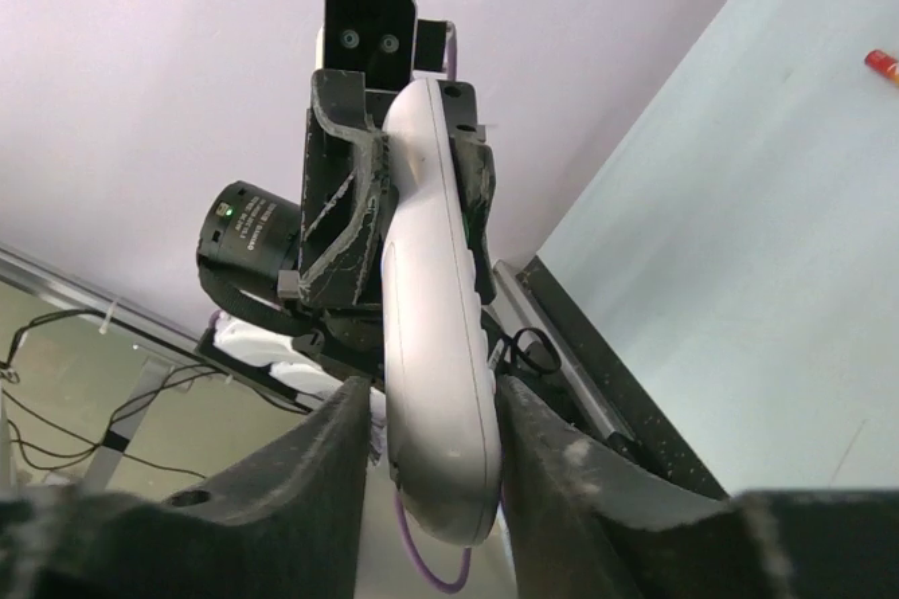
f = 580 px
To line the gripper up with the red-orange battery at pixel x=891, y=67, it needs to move 27.4cm right.
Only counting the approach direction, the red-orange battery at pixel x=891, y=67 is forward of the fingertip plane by 25.5cm.
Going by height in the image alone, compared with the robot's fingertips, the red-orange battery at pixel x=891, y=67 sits higher.
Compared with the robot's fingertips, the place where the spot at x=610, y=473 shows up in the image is lower.
